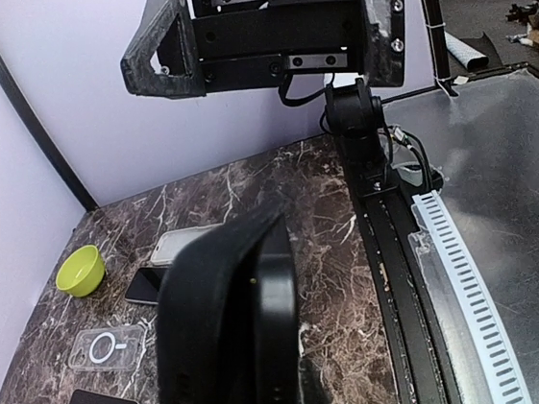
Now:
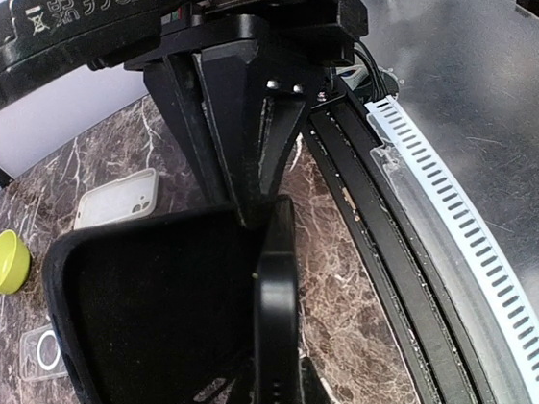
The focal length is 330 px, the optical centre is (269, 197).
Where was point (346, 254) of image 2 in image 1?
[371, 315]
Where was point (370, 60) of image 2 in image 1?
[423, 158]
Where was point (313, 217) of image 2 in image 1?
[351, 282]
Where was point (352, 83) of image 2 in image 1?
[406, 178]
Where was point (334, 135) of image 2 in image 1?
[382, 219]
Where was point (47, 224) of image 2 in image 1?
[126, 250]
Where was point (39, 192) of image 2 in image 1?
[124, 223]
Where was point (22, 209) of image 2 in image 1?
[104, 233]
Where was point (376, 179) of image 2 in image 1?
[408, 259]
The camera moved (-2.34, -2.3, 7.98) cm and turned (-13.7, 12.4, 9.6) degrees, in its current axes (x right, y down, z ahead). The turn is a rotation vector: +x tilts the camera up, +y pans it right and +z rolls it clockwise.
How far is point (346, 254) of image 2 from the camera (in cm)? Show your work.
Match in image 1: (371, 315)
Lens distortion: too large to triangulate
Estimated depth ≈ 30.7 cm
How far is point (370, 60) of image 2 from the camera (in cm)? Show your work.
Match in image 1: (423, 158)
Lens distortion: too large to triangulate
Estimated depth ≈ 42.6 cm
